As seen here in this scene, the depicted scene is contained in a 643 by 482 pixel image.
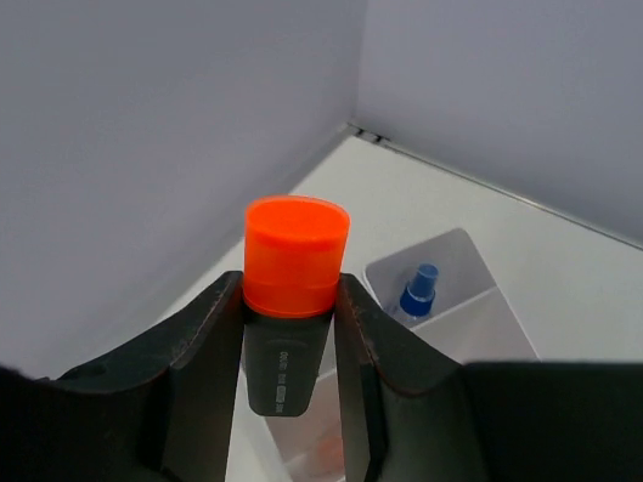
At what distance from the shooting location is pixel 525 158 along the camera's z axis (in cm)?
61.2

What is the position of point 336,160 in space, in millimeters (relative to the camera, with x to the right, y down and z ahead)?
(19, -105, 622)

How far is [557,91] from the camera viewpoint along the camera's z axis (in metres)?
0.545

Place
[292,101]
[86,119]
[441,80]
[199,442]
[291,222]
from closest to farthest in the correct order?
[199,442] → [291,222] → [86,119] → [292,101] → [441,80]

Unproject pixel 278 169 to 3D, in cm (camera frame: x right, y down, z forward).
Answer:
(-5.2, -8.8, 58.2)

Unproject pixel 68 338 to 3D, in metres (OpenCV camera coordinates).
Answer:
(-0.209, 0.080, 0.386)

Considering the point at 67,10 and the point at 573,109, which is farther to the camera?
the point at 573,109

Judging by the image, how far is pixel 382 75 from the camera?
2.125 ft

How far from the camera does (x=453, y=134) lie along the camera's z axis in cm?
64.3

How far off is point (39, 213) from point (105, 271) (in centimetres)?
9.5

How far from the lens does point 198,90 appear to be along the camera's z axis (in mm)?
389

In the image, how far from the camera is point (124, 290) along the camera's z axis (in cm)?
42.6

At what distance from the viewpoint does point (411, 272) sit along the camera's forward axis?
354mm

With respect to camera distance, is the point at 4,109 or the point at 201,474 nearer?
the point at 201,474

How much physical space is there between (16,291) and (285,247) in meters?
0.289

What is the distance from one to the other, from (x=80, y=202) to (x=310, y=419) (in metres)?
0.222

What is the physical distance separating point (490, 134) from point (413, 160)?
103mm

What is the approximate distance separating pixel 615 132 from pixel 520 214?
5.32 inches

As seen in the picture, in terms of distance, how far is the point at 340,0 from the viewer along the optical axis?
531 millimetres

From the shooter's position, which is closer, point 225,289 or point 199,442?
point 199,442

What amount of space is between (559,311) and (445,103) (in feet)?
0.985

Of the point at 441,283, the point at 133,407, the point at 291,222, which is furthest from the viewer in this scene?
the point at 441,283

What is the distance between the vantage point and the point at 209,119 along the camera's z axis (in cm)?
42.1
